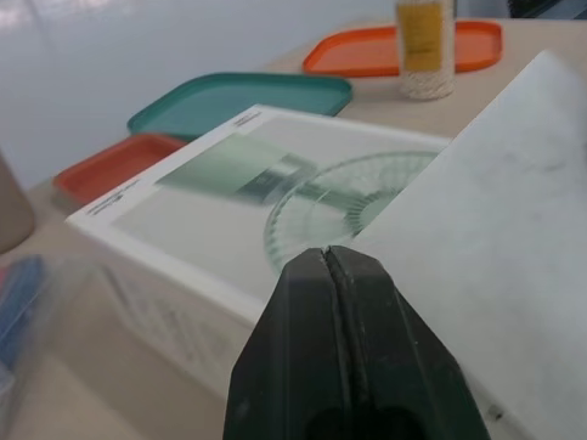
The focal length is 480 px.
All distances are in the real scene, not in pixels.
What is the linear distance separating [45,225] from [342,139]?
30.2 centimetres

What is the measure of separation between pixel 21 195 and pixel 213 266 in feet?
0.961

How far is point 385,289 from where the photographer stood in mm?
73

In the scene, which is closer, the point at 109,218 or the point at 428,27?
the point at 109,218

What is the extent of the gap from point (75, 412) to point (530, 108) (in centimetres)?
25.8

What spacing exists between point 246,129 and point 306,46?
453mm

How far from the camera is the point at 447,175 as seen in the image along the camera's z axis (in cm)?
12.8

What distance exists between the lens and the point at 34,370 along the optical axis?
0.285 m

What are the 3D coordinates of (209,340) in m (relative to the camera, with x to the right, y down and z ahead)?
(-0.036, 0.052, 0.208)

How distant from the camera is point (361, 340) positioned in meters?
0.065

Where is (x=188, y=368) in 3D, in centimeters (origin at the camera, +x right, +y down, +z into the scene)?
(-5.6, 7.9, 25.5)

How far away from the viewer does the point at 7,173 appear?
39.1 centimetres

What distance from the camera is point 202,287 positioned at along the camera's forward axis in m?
0.185

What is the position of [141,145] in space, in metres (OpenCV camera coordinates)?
(-0.152, -0.075, 0.485)

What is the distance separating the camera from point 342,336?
67mm

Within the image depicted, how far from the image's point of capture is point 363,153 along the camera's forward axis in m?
0.249

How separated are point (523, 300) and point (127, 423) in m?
0.209

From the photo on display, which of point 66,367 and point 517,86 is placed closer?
point 517,86

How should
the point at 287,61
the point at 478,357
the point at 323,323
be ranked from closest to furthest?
the point at 323,323 < the point at 478,357 < the point at 287,61

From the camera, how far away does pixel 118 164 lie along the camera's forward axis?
1.574 feet

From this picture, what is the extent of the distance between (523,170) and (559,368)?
65 millimetres

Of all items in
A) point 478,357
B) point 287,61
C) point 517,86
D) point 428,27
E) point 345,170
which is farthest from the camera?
point 287,61
